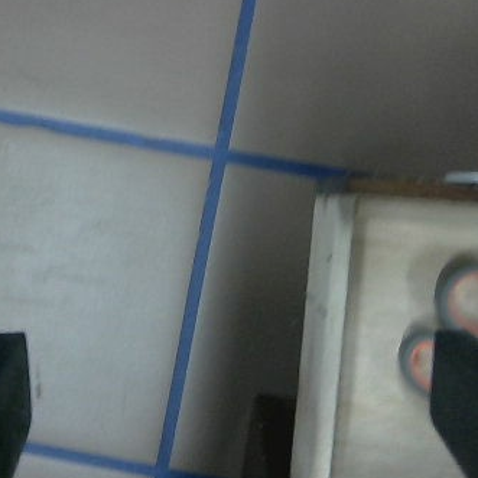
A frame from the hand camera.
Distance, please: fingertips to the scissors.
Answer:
260 millimetres.
